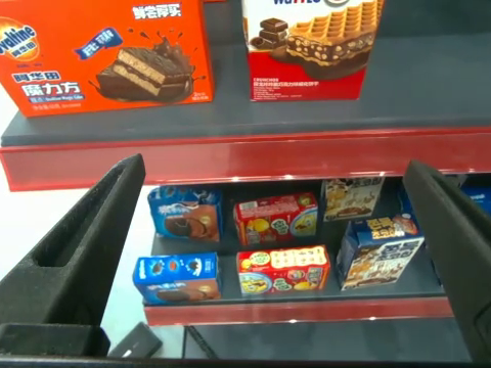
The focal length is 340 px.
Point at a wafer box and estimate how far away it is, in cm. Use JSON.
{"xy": [314, 46], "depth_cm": 25.6}
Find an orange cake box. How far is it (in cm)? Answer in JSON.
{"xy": [88, 51], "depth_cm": 25.5}
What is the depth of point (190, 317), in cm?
59.7
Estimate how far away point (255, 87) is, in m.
0.284
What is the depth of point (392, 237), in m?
0.485
